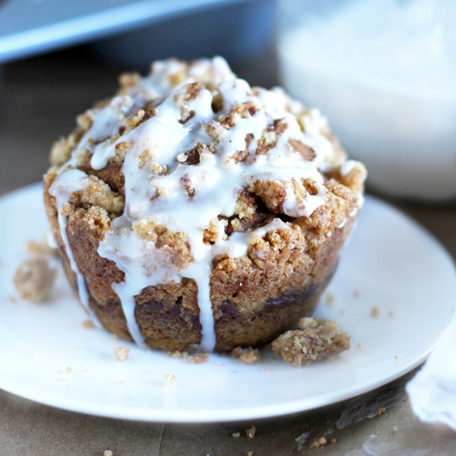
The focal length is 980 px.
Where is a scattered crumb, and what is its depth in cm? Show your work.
Position in the image: (311, 342)
Edge pixels: (273, 349), (349, 336)
Apparent size = sqrt((349 - 273)^2 + (349 - 336)^2) = 77 px
Physical size ≈ 1.8 cm
Distance from the camera = focal length * physical size / apparent size = 980 * 1.8 / 77 = 22.9 cm
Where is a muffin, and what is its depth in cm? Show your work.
Position in the image: (199, 207)
Edge pixels: (44, 201), (356, 212)
Apparent size = sqrt((356 - 44)^2 + (212 - 201)^2) = 312 px
Physical size ≈ 7.4 cm
Distance from the camera = focal length * physical size / apparent size = 980 * 7.4 / 312 = 23.2 cm
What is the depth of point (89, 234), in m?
0.227
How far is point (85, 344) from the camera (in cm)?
24.1
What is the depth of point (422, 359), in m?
0.228
